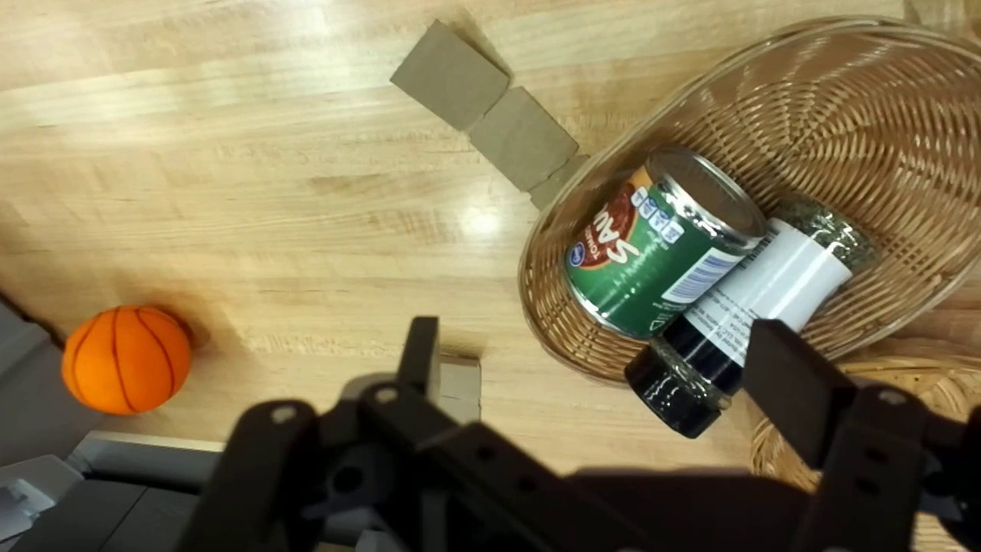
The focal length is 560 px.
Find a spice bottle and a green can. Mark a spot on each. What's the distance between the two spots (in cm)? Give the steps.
Spice bottle: at (815, 250), depth ≈ 25.6 cm
Green can: at (679, 225), depth ≈ 24.2 cm
Difference in the image plane ≈ 6.7 cm
Depth difference = 25.6 - 24.2 = 1.4 cm
Distance = √(difference in the image plane² + depth difference²) = √(6.7² + 1.4²) = 6.8 cm
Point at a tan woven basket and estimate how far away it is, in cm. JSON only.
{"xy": [921, 365], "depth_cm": 32.3}
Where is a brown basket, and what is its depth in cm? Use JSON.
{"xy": [832, 113], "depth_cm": 26.6}
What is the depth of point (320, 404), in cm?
50.2
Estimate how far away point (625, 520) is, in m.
0.073
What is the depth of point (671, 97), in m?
0.232
